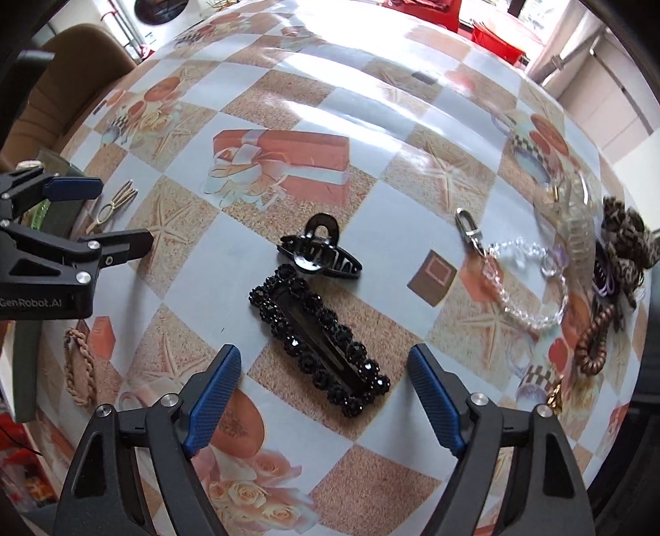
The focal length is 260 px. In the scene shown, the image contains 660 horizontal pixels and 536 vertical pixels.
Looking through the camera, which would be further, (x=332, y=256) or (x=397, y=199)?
(x=397, y=199)

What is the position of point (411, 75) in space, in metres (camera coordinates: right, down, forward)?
(0.070, -0.166, 0.163)

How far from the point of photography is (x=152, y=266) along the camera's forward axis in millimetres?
130

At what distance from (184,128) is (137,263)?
4.36 inches

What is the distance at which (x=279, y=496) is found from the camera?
0.099 metres

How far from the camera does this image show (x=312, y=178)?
0.141 m

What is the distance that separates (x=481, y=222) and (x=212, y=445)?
20.7 centimetres

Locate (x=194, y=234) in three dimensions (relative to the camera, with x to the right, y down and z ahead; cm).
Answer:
(-8.0, -2.1, 13.4)

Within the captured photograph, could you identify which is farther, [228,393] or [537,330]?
[537,330]

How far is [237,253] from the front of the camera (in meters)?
0.131

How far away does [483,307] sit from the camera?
4.87 inches

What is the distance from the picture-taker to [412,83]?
0.161 metres

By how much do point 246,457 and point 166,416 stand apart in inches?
2.91

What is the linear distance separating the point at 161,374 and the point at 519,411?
176mm

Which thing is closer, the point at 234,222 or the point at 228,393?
the point at 228,393

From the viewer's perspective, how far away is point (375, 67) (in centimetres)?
16.6

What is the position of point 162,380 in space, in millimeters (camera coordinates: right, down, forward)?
(-98, 64, 114)

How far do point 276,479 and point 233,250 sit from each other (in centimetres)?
13.2

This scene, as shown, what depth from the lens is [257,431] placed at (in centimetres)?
11.0

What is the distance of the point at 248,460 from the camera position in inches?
4.13

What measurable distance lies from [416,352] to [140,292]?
0.161 meters
